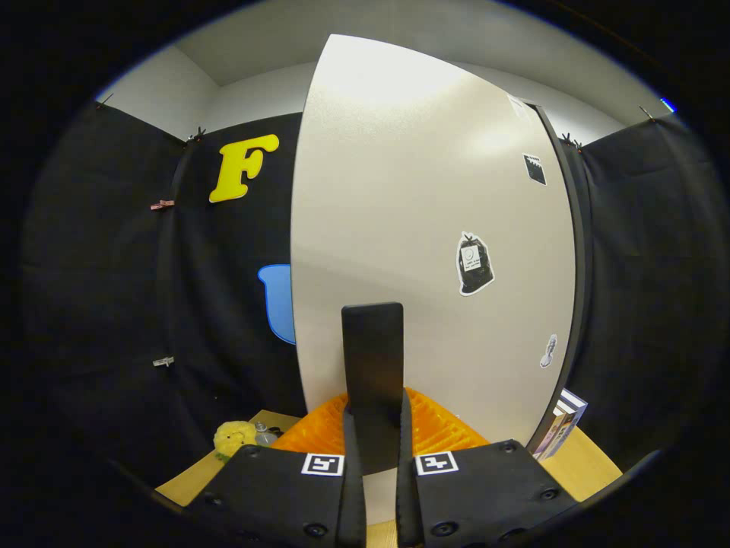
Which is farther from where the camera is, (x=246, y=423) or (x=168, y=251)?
(x=168, y=251)

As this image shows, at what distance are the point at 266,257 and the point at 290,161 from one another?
38.9cm

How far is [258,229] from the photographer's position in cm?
75.7

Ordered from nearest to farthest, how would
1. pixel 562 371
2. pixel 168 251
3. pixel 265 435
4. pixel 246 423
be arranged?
pixel 562 371 < pixel 265 435 < pixel 246 423 < pixel 168 251

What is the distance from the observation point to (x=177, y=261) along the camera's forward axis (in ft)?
2.473

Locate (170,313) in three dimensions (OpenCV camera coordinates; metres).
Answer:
(-0.758, 0.164, 0.736)

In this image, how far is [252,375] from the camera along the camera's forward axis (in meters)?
0.749

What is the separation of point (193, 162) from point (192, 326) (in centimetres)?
76.5

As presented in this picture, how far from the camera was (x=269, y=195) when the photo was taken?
75.8 centimetres

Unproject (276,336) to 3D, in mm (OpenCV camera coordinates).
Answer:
(-289, 229, 748)

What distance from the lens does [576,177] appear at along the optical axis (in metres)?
0.690

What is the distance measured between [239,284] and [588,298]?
1.327m

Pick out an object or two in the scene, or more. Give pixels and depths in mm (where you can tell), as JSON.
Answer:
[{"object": "small yellow soft toy", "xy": [235, 435], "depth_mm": 458}, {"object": "wooden tabletop", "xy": [589, 464]}, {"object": "black upright handle", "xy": [371, 342]}, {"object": "dark strip", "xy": [582, 250], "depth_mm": 232}]

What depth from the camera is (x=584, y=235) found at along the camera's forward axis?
0.698 meters

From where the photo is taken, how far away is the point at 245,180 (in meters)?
0.760

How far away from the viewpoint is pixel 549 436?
1.056 ft

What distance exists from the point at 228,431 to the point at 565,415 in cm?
83.5

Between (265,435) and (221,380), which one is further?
(221,380)
